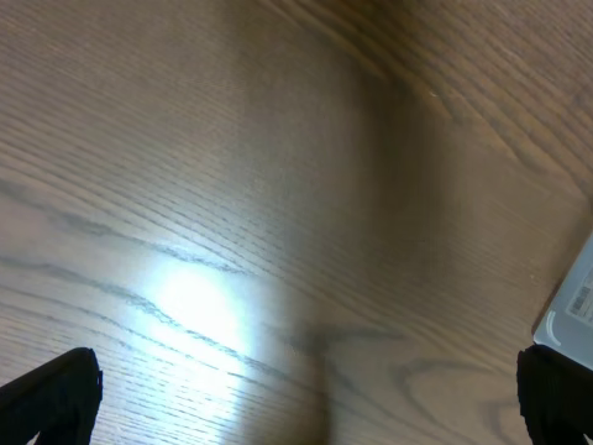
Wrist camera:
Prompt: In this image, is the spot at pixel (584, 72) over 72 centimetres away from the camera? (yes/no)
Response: no

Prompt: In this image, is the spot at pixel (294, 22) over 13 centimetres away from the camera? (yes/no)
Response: yes

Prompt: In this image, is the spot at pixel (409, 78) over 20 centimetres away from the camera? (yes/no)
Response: yes

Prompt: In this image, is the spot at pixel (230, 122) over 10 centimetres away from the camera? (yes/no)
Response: yes

